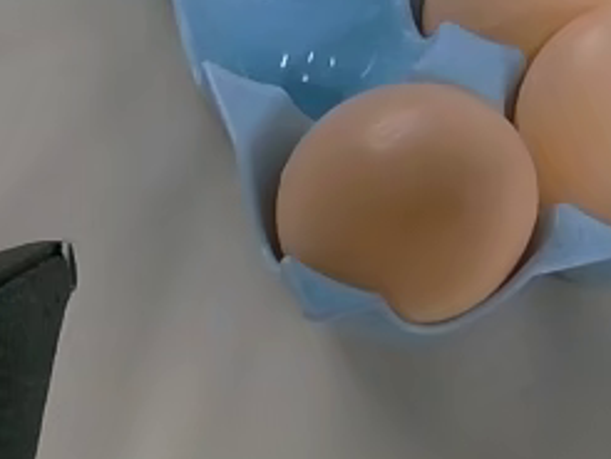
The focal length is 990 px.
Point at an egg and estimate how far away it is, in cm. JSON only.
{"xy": [411, 202], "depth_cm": 14.6}
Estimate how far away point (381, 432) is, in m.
0.163
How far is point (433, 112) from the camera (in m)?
0.154
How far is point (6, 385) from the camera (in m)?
0.083
